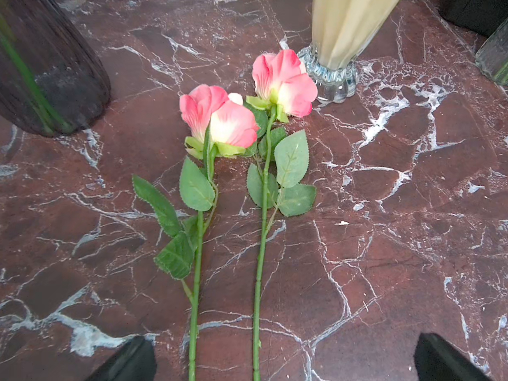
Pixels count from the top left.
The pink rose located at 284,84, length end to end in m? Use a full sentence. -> In real life, the pink rose located at 284,84 is about 0.080 m long.
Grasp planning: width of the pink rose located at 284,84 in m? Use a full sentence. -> Edge to edge, the pink rose located at 284,84 spans 0.056 m.
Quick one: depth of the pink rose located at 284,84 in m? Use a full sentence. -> Along the camera's viewing axis, the pink rose located at 284,84 is 0.307 m out.
